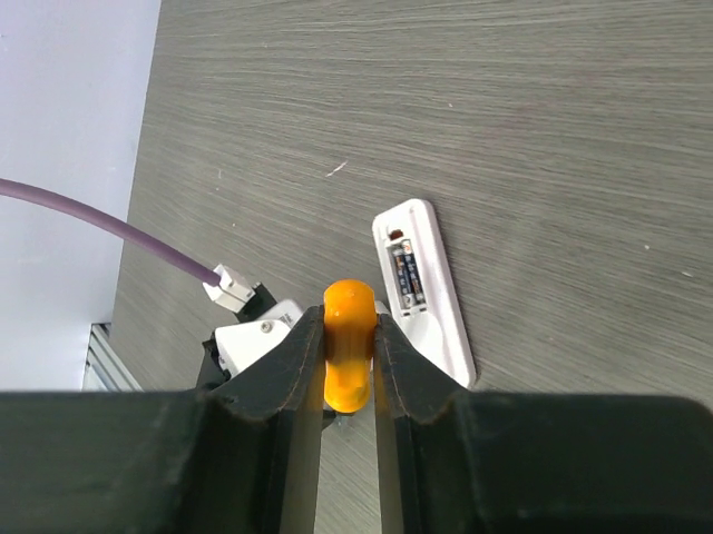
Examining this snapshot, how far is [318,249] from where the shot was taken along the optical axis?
0.385 metres

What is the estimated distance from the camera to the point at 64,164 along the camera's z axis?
25.21 inches

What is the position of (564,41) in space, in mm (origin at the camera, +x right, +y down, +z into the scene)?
(120, -131, 251)

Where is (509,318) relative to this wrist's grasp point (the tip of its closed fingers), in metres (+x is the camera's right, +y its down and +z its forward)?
(0.097, 0.014, 0.121)

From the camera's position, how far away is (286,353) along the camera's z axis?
3.97 inches

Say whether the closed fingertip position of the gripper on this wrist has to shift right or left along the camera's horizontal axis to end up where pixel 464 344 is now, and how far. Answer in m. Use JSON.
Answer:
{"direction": "right", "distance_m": 0.072}

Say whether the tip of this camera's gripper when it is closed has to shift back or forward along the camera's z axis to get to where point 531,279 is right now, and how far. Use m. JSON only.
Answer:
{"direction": "forward", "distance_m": 0.112}

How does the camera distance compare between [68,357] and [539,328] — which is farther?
[68,357]

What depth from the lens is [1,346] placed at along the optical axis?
675 mm

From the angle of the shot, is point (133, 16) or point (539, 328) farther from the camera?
point (133, 16)

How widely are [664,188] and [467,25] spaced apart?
0.166 meters

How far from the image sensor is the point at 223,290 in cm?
21.7

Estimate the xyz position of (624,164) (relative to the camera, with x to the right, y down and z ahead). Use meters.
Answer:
(0.142, -0.055, 0.230)

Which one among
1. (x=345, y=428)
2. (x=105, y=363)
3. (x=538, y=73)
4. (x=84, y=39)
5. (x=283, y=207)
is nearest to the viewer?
(x=538, y=73)

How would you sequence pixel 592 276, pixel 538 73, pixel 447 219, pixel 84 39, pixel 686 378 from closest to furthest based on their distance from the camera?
pixel 686 378 → pixel 592 276 → pixel 538 73 → pixel 447 219 → pixel 84 39

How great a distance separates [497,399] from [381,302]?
0.304m

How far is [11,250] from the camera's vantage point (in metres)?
0.636

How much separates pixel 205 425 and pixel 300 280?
0.367 metres

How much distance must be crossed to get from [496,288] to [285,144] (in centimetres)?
24.9

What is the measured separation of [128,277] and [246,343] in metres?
0.527

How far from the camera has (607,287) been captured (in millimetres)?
235

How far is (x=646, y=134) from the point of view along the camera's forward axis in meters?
0.224

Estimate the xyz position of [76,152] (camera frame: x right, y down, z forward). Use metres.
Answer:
(-0.422, -0.170, 0.646)

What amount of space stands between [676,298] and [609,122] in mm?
99

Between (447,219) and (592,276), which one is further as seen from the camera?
(447,219)

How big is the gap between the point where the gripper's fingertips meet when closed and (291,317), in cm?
8.4

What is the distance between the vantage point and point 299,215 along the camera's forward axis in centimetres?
40.2
